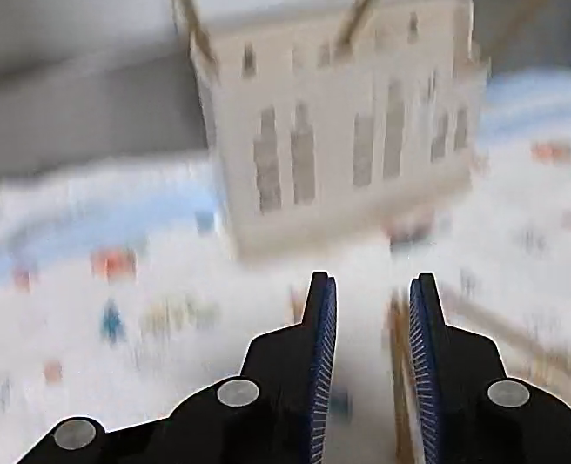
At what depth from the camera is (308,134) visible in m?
0.31

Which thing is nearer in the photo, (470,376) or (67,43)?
(470,376)

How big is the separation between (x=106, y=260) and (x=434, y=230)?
0.24 m

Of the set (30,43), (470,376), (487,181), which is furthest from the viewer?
(487,181)

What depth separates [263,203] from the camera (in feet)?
1.09

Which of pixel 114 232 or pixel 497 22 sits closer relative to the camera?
pixel 114 232

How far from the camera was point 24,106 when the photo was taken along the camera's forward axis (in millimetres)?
358

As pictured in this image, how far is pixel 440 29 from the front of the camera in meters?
0.36

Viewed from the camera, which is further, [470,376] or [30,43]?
[30,43]

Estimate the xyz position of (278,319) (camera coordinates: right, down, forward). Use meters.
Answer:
(-0.005, 0.054, 0.329)

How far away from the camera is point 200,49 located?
0.960ft

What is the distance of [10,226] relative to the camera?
1.251ft

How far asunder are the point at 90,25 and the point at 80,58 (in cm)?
2.6

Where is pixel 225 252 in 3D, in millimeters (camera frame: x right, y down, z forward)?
(-42, 15, 374)

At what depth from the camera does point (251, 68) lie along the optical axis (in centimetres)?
32.7

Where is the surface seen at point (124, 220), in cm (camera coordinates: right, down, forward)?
(-12.3, -0.6, 39.7)

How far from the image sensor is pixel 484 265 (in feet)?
1.13

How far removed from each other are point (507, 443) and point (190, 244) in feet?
1.07

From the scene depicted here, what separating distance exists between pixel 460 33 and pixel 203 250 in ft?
0.79

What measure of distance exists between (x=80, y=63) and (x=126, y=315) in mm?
181

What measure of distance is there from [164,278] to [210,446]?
294 mm

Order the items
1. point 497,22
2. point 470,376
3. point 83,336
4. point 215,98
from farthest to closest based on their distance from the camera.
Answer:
1. point 497,22
2. point 83,336
3. point 215,98
4. point 470,376

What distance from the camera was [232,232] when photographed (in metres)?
0.38
